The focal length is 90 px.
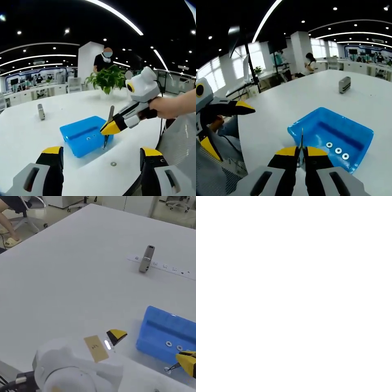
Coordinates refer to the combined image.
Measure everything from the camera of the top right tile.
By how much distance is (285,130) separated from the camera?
25.6cm

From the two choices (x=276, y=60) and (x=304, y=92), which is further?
(x=276, y=60)

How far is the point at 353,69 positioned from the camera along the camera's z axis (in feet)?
6.56

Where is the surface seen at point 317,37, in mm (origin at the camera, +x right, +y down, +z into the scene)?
(1451, -3998, 4500)

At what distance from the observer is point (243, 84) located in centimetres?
69.4

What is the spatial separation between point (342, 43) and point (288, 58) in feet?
16.18

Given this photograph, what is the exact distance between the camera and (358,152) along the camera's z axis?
0.415 ft

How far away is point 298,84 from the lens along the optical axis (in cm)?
66.6

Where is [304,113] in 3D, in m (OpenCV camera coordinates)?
(0.040, 0.058, 0.319)

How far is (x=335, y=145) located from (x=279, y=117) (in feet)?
0.75

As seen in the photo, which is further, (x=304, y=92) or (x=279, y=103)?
(x=304, y=92)

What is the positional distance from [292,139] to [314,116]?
0.09 m

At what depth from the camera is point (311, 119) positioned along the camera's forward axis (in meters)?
0.23

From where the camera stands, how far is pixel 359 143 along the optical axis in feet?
0.46

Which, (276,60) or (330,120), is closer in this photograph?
(330,120)

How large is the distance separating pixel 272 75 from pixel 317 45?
4538mm

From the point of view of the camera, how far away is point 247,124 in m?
0.32
